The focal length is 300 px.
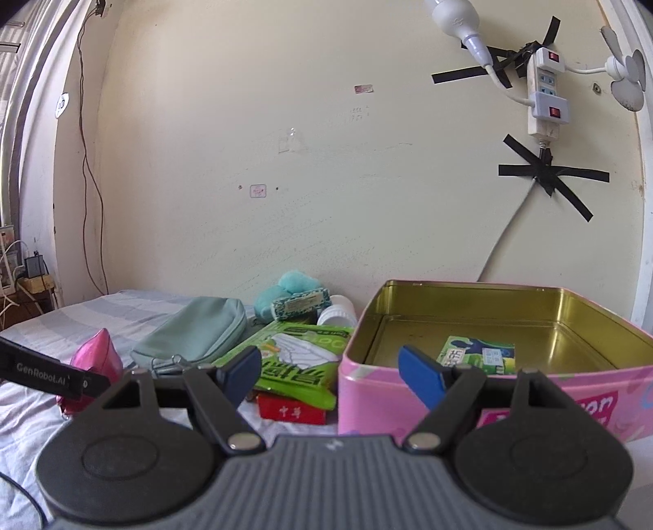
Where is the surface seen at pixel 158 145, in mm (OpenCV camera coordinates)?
(-405, -311, 562)

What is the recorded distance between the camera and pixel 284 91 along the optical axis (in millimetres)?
470

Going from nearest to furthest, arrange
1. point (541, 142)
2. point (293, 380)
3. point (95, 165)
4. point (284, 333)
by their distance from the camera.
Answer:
1. point (293, 380)
2. point (284, 333)
3. point (541, 142)
4. point (95, 165)

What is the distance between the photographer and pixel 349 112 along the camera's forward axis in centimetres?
45.4

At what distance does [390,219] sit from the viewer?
479 mm

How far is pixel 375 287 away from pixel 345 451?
0.462 meters

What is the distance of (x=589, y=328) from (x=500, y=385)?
37.3cm

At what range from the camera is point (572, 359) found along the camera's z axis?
0.297m

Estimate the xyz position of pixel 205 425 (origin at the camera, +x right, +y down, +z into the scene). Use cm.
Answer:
(-3.1, 3.5, 6.4)

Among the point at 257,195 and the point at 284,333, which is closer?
the point at 284,333

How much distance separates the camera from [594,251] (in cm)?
39.0

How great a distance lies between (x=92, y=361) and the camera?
0.669ft

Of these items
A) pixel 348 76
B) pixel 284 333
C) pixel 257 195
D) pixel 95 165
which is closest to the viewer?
pixel 284 333

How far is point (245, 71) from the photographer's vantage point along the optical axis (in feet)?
1.564

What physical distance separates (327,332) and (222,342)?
0.125 m

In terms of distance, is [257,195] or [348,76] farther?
[257,195]

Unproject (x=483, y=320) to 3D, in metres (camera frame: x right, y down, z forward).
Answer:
(0.236, 0.063, 0.439)

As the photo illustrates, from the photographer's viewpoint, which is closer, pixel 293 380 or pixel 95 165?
pixel 293 380

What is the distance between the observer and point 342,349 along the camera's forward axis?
0.879 ft

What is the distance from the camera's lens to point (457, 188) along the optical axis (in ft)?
1.442

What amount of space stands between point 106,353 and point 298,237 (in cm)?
36.6

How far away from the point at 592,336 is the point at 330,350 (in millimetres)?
353

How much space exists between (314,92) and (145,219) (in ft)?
1.567
